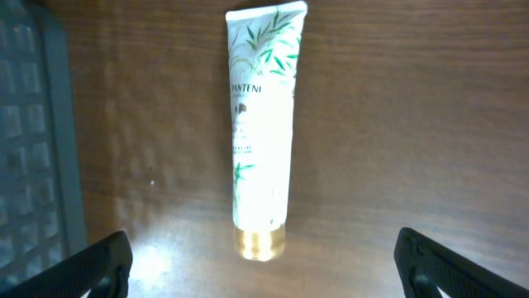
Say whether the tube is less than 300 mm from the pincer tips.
yes
